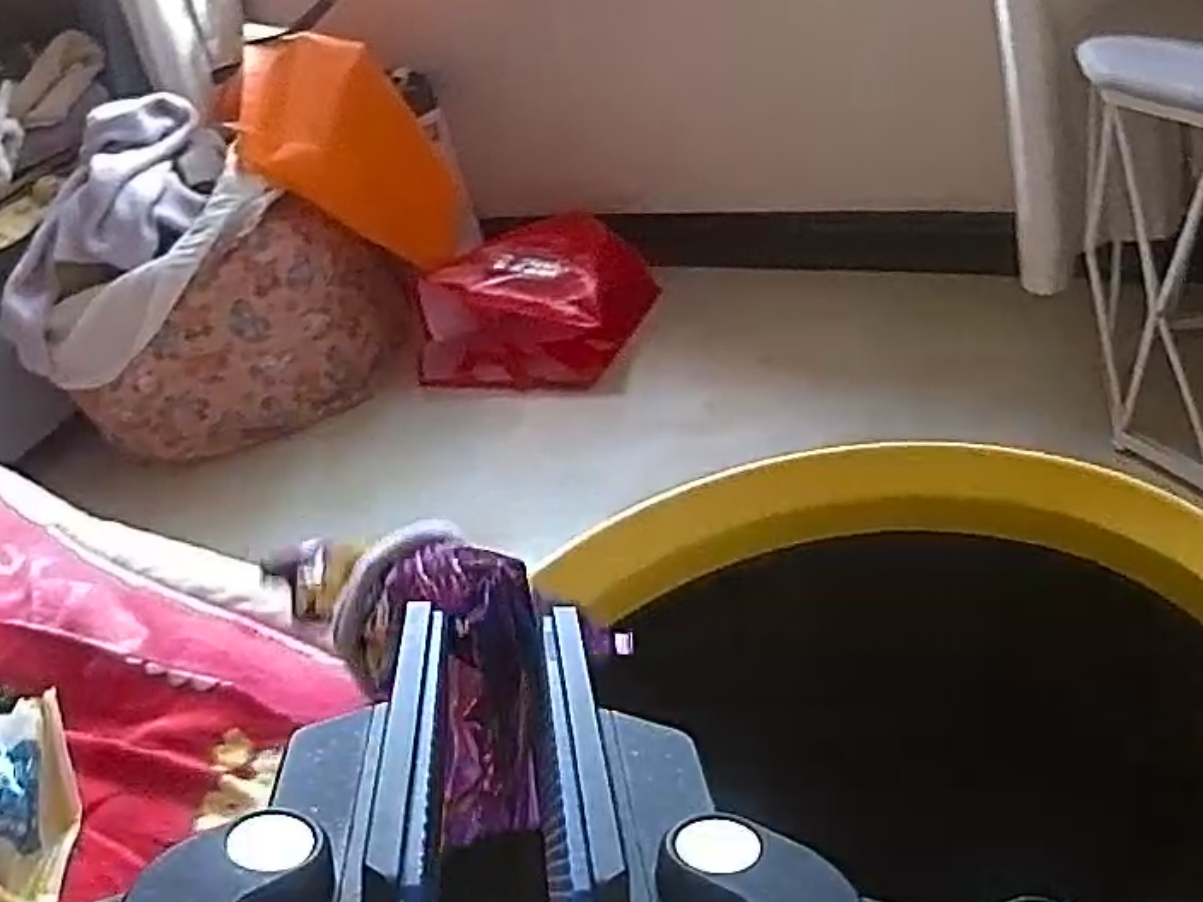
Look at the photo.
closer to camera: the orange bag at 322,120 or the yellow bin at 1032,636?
yellow bin

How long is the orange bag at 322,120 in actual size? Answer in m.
0.405

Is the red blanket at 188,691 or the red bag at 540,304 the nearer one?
red blanket

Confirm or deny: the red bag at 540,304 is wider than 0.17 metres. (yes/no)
Yes.

